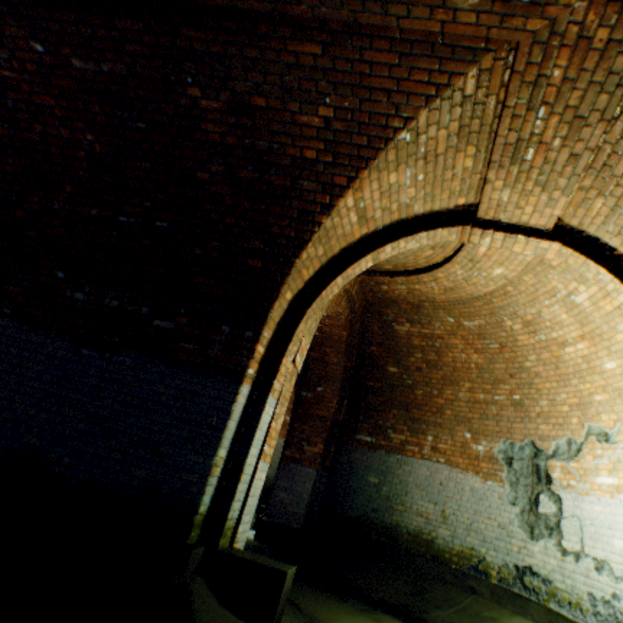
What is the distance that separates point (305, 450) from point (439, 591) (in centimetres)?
335

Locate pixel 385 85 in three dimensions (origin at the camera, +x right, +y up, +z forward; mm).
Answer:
(626, 1791, 3923)

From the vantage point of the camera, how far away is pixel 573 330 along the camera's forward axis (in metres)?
5.95

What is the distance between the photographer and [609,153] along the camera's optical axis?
3830 millimetres

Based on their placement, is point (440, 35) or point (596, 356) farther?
point (596, 356)

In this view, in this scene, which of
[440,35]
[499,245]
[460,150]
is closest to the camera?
[440,35]

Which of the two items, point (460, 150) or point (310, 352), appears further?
point (310, 352)

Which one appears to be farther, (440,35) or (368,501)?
(368,501)

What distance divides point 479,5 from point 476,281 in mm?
3839

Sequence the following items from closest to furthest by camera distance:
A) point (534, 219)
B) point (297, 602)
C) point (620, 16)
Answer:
point (620, 16), point (534, 219), point (297, 602)

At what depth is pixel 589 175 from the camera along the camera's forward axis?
4127mm

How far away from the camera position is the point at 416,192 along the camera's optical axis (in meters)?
4.88

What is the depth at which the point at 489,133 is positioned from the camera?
13.6ft

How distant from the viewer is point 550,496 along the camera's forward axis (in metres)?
6.27

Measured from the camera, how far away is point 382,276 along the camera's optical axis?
7.23m

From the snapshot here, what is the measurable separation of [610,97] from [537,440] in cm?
527

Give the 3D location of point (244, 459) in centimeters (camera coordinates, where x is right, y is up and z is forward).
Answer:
(-66, -151, 462)

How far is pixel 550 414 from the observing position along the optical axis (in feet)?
22.0

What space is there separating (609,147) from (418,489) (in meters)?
6.43

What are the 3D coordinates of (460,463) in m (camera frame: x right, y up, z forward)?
(2.72, -2.78, 7.86)

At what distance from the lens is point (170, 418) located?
4.71 meters

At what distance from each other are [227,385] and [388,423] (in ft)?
16.5

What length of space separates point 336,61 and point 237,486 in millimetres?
3884
